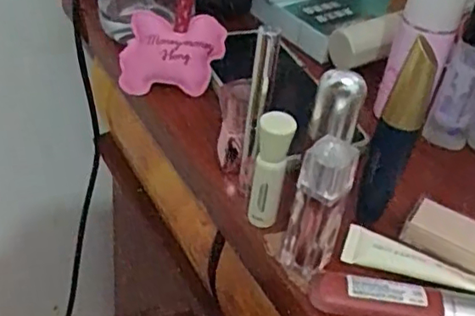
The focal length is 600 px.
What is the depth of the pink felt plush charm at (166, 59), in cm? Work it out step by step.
Edges: (119, 53), (224, 53)
True span ~ 8.0 cm
Span in pixels = 224 - 119 = 105 px
Depth = focal length * true span / span in pixels = 600 * 8.0 / 105 = 45.7 cm
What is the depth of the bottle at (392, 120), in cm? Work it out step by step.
Edges: (430, 45), (358, 224)
True span ~ 10.5 cm
Span in pixels = sqrt((430 - 358)**2 + (224 - 45)**2) = 193 px
Depth = focal length * true span / span in pixels = 600 * 10.5 / 193 = 32.6 cm
